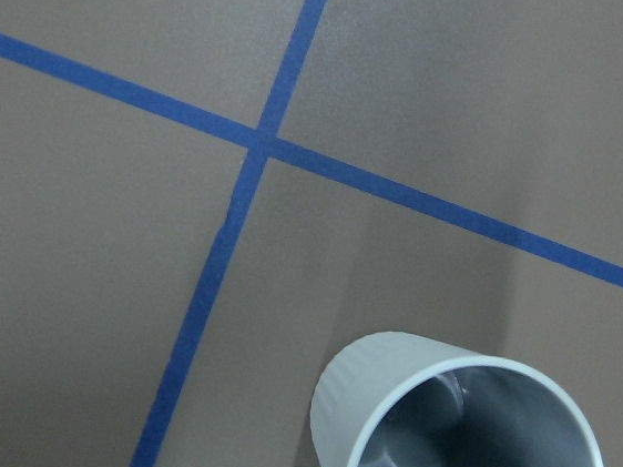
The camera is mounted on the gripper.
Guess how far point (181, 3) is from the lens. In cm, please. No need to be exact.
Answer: Approximately 25 centimetres.
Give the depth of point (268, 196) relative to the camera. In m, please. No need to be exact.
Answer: Approximately 0.24 metres.
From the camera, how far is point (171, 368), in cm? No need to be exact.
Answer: It's 23 centimetres away.
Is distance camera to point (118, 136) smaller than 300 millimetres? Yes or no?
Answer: yes
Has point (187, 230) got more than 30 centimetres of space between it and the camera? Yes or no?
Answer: no
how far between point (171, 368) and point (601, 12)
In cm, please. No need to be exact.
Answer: Close to 29 centimetres.
